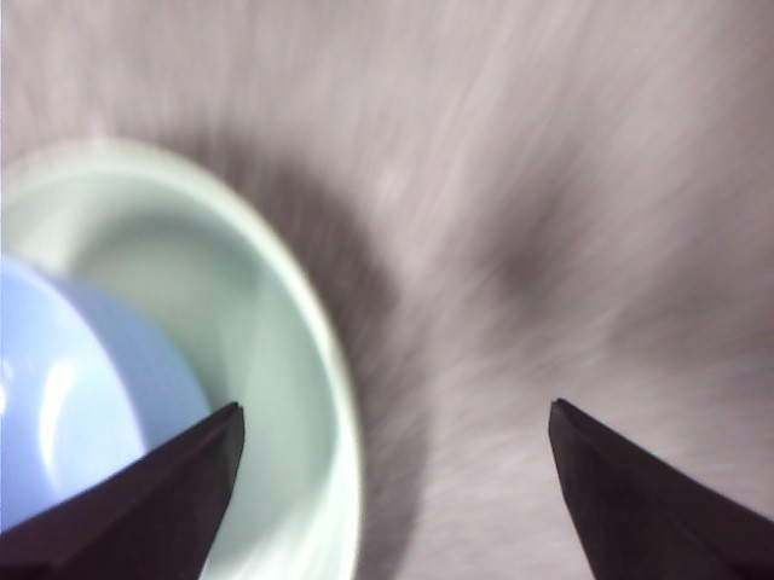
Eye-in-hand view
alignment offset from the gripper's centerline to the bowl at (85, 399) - left 0.114m and down 0.037m
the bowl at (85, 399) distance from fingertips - 0.137m
